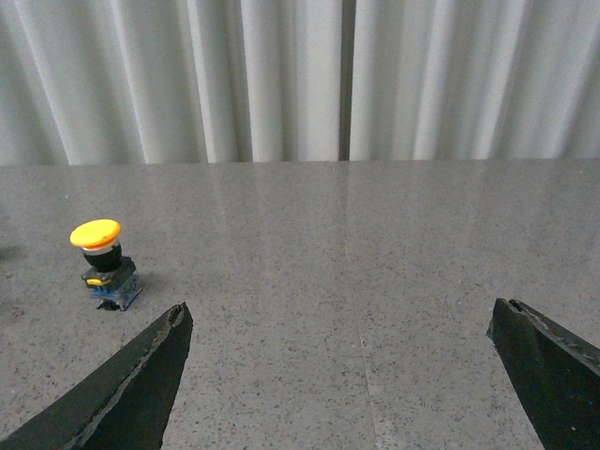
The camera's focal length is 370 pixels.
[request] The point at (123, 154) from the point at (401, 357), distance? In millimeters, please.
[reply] Close to 650 mm.
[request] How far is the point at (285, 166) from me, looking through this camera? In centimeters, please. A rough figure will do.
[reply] 65 cm.
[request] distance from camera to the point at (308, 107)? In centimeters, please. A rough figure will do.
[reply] Looks like 65 cm.
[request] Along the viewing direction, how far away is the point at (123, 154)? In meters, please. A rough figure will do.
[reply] Maybe 0.72 m.
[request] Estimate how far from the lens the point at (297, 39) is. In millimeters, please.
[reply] The depth is 607 mm.
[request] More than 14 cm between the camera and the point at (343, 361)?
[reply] Yes.
